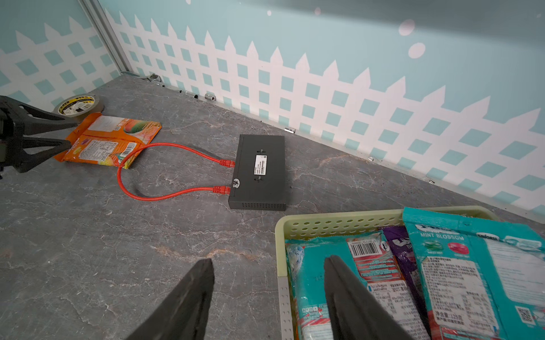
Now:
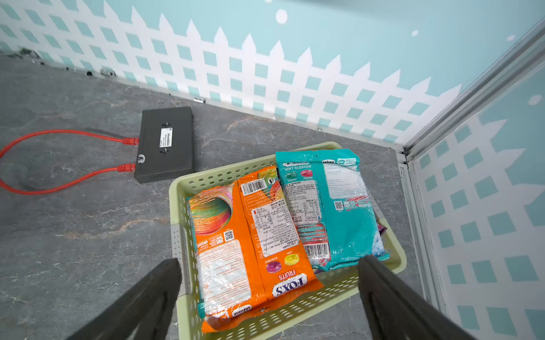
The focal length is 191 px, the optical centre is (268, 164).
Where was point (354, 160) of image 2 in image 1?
[538, 244]
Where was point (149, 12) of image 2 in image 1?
[265, 46]
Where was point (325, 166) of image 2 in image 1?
[489, 243]
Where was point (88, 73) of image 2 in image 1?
[195, 96]
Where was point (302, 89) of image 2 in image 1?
[417, 132]
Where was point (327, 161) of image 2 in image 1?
[486, 235]
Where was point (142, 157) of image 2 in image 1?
[237, 182]
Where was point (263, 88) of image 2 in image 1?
[364, 126]
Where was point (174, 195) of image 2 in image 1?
[282, 239]
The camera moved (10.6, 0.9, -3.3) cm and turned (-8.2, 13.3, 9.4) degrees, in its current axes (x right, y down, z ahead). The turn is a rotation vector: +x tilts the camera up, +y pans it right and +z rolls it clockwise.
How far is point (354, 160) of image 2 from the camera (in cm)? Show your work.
In image 1: (538, 244)
Lens distortion: small
With the camera's turn undone = (538, 244) rotated by (8.2, -13.3, -9.4) degrees = (436, 169)
Parallax in x = 436 - 354 = 82 px
Pixels from centre = 436 - 268 = 168 px
Depth = (focal length * move right - pixels from centre * move ahead) / parallax = (191 * 10.6 - 168 * (-3.3)) / 82 = (2024.6 - (-554.4)) / 82 = 2579 / 82 = 31.5 cm
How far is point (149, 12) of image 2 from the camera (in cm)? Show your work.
In image 1: (265, 46)
Lens distortion: small, but non-square pixels can throw off triangulation
Depth: about 38.7 cm
